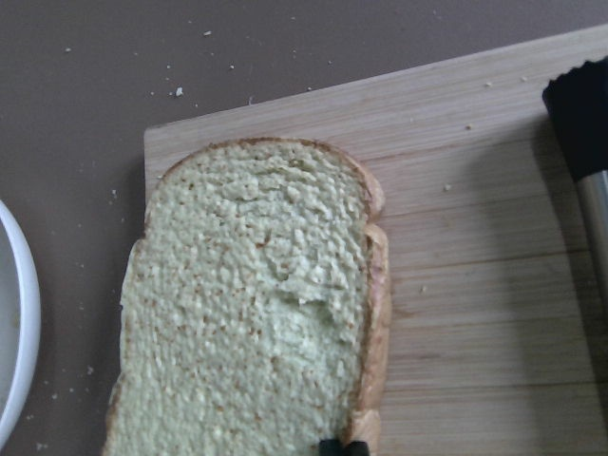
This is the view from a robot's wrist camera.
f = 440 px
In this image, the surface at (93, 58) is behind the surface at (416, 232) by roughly 3.6 inches.
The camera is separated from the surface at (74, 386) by 9.1 inches.
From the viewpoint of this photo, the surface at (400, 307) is 6.8 inches away.
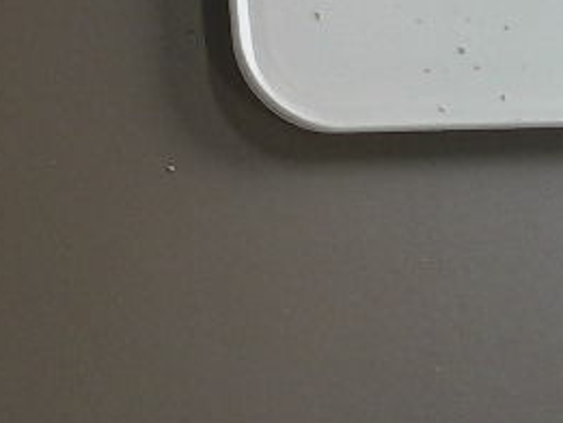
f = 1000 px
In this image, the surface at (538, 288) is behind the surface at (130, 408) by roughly 2.1 inches.
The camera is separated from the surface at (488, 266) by 14.2 inches.
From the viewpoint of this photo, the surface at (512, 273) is 14.3 inches away.
